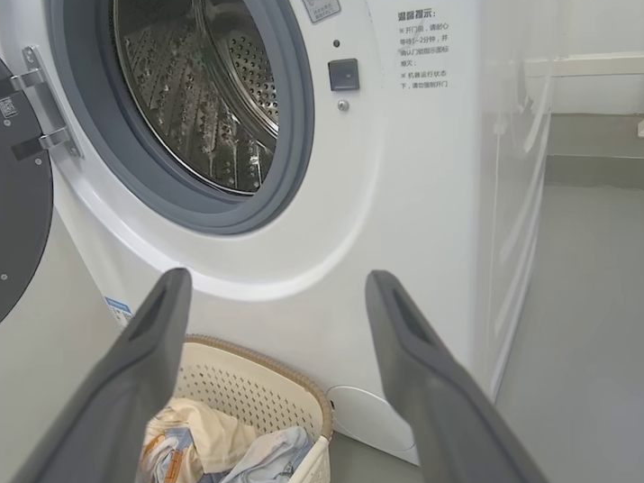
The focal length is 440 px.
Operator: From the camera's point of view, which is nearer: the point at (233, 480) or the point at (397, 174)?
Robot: point at (397, 174)
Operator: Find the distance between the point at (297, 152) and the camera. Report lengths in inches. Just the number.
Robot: 14.9
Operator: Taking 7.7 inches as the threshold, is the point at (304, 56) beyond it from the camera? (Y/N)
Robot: Y
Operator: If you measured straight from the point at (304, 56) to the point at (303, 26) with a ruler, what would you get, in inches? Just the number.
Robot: 0.8
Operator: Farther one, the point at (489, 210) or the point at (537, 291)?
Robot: point at (537, 291)
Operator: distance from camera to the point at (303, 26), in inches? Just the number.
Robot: 12.7
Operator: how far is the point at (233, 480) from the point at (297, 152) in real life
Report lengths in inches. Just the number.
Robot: 13.3
